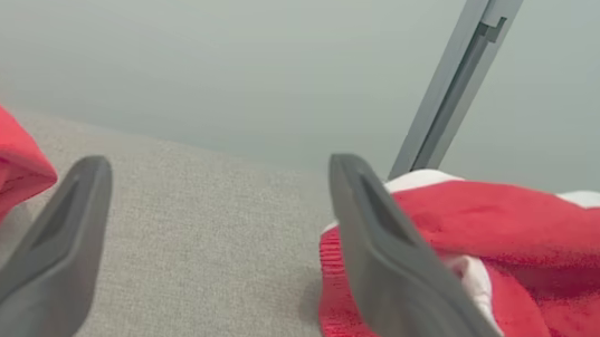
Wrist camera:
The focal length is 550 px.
- What's the camera depth reading for point (x=228, y=122) (metres)? Leave out the unit.
= 0.727
- At what distance from the camera does point (x=584, y=32) appear (metres)? Leave out the unit.
= 0.741
- Of the two, point (x=355, y=46) and point (x=257, y=225), which one is farther back?
= point (x=355, y=46)
- camera to point (x=92, y=188) distance pls
Measure in metres. Leave out the unit.
= 0.090
- Depth of point (x=286, y=184) from the viewer (metres)? Leave out the unit.
= 0.444
